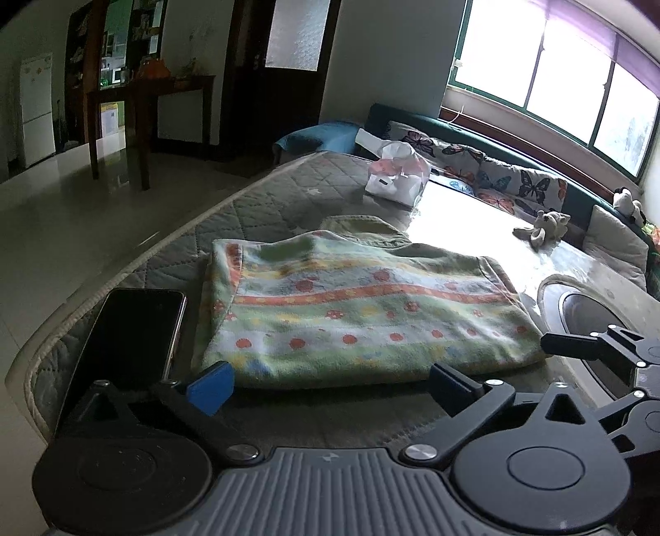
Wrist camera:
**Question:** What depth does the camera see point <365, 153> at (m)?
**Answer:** Roughly 1.700 m

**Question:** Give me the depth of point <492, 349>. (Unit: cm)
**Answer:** Roughly 22.4 cm

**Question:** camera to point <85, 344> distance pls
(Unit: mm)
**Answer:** Roughly 167 mm

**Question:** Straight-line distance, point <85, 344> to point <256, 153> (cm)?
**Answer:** Roughly 250.2 cm

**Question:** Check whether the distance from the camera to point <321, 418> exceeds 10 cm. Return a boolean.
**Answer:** True

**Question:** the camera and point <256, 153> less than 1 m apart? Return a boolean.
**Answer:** False

